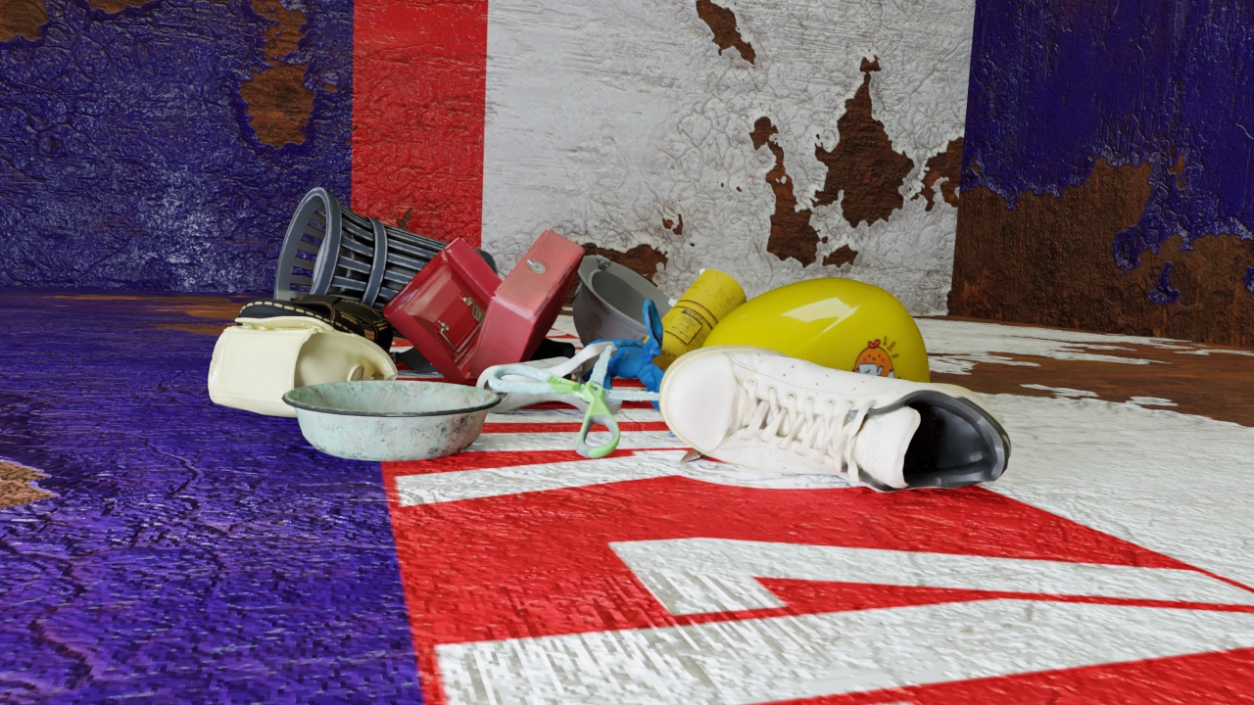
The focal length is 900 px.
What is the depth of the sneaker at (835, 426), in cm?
60.6
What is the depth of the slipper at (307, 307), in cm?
93.1
